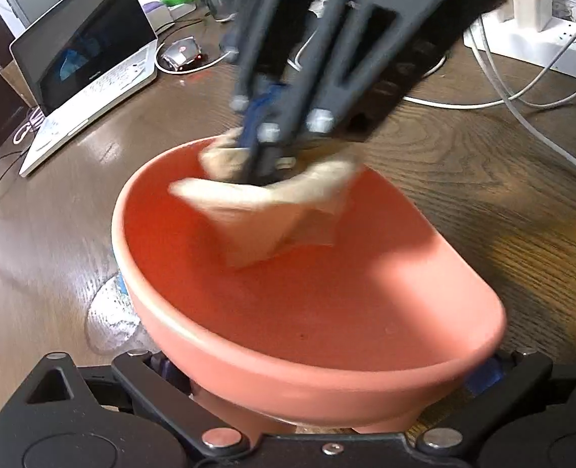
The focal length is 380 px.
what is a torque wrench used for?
it's used to tighten bolts or nuts to a set torque.
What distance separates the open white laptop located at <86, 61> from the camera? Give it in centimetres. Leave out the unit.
66.6
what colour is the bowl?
salmon orange
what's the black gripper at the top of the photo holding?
it's holding a beige, crumpled piece that looks like cloth.
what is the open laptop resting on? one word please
table
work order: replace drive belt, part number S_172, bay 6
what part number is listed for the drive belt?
the part number listed is S_172.
